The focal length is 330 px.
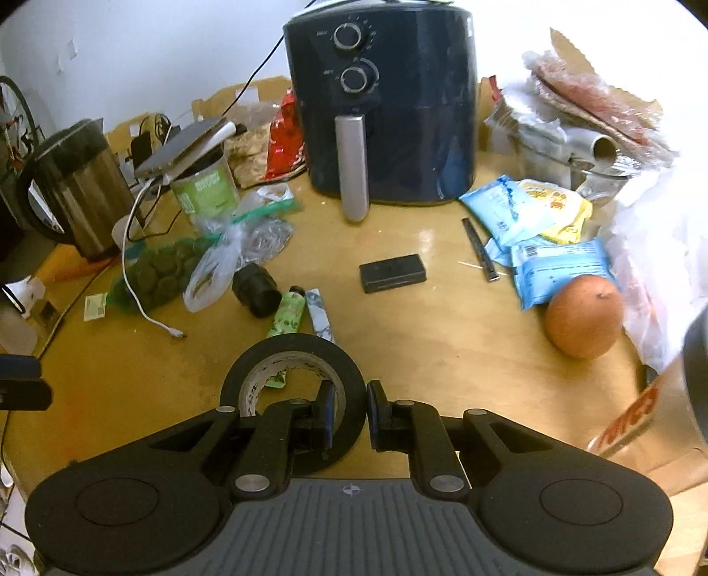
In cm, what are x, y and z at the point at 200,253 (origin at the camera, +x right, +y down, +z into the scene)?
(-19.7, -7.4, 40.6)

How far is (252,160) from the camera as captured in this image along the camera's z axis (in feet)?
1.98

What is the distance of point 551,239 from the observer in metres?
0.34

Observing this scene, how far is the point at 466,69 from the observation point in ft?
1.01

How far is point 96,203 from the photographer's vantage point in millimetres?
444

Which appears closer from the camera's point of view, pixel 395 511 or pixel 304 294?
pixel 395 511

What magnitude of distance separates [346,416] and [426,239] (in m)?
0.31

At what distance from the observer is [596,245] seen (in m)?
0.30

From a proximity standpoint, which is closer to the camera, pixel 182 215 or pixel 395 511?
pixel 395 511

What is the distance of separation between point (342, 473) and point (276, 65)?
86.7 cm

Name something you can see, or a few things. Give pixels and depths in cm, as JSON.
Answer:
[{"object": "green printed tube", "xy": [290, 313], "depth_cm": 32.3}, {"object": "black cylindrical cap", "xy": [257, 290], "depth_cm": 32.7}, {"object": "silver handle", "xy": [353, 166], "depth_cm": 35.1}, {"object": "flat black rectangular box", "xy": [393, 273], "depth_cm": 35.0}, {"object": "grey marbled tube", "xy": [320, 317], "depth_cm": 33.0}]

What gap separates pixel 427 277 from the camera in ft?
1.18

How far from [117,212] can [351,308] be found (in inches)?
19.09

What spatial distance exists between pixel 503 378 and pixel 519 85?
1.222 ft

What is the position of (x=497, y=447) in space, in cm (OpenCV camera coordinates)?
(3.4, 3.2, 6.8)

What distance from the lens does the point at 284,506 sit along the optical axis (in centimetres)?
4.9

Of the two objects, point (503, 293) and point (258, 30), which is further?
point (258, 30)

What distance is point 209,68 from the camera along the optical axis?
69.7 cm
